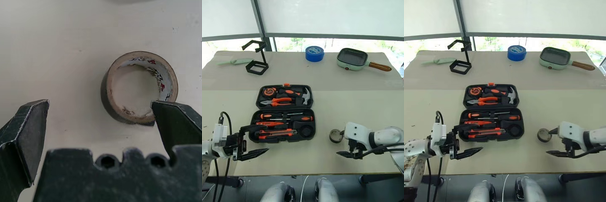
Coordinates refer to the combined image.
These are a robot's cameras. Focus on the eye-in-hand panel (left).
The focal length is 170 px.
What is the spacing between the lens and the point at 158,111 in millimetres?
104

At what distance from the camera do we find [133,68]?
0.13 metres

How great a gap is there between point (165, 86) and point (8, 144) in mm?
107

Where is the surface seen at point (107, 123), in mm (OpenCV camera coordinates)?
(5, 16, 121)

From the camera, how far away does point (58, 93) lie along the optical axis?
0.12 metres

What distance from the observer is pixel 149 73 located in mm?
128

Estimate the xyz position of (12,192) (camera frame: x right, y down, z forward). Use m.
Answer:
(-0.033, 0.034, 0.059)

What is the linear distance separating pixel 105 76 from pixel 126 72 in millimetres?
16

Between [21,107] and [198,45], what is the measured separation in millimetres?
146

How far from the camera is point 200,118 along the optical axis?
72mm

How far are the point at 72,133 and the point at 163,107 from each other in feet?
0.20

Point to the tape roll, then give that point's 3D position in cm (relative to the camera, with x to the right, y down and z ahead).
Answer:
[139,92], at (2.8, -0.6, 12.3)

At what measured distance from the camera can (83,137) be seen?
11.6 cm

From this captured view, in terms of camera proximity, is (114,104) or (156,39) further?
(156,39)

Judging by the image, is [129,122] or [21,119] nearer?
[21,119]

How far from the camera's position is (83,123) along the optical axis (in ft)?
0.39

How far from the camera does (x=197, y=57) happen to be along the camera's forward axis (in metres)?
0.14

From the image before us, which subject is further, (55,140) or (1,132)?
(55,140)
